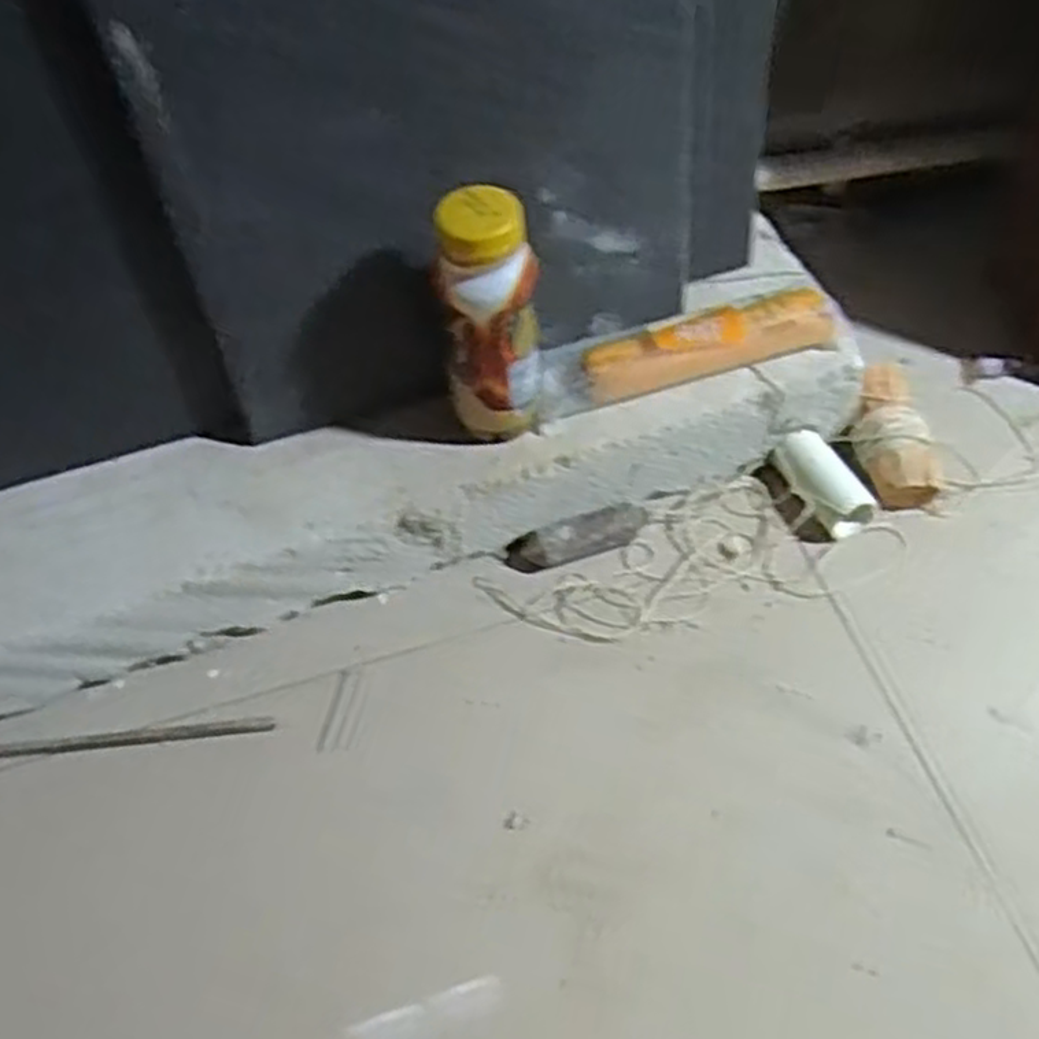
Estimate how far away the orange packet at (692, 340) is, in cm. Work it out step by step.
Edge pixels: (584, 376), (831, 312)
Real span: about 15.1 cm
Span in pixels = sqrt((831 - 584)^2 + (376 - 312)^2) = 255 px
Focal length: about 1010 px
Depth = focal length * real span / span in pixels = 1010 * 15.1 / 255 = 59.8 cm
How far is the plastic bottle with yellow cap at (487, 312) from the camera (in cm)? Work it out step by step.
Edge pixels: (484, 183), (492, 441)
Real span: about 13.5 cm
Span in pixels = sqrt((492 - 484)^2 + (441 - 183)^2) = 258 px
Depth = focal length * real span / span in pixels = 1010 * 13.5 / 258 = 52.8 cm
